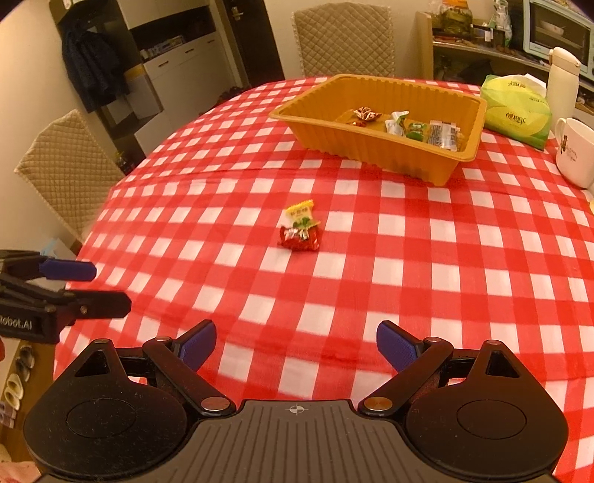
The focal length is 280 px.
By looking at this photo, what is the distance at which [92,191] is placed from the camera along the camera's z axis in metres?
1.077

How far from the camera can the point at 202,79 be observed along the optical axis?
227.8cm

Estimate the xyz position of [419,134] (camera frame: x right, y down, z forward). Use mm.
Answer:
(175, -175, 343)

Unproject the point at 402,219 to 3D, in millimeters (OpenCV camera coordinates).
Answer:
(110, -40, 273)

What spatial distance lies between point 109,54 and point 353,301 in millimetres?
2486

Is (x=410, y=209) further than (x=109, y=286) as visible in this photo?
No

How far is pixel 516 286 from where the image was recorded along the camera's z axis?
0.198 metres

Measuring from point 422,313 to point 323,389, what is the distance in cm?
10.1

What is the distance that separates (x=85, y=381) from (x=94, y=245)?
434mm

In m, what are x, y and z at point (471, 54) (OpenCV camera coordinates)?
(0.818, -0.952, 0.840)

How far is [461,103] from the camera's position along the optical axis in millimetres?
324

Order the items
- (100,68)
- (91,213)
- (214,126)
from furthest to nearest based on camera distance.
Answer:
1. (100,68)
2. (91,213)
3. (214,126)

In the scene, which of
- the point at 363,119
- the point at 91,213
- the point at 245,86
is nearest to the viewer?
the point at 363,119

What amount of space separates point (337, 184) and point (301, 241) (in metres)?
0.100

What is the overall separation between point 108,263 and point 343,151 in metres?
0.367

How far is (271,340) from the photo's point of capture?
222 millimetres

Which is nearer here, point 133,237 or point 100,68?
point 133,237

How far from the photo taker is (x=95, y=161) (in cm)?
104.6

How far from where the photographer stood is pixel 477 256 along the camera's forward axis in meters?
0.228

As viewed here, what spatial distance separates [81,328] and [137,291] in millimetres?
107

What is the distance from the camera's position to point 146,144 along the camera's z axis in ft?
6.210

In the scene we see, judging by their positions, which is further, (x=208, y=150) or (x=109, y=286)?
(x=208, y=150)

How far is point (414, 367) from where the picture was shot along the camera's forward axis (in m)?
0.072
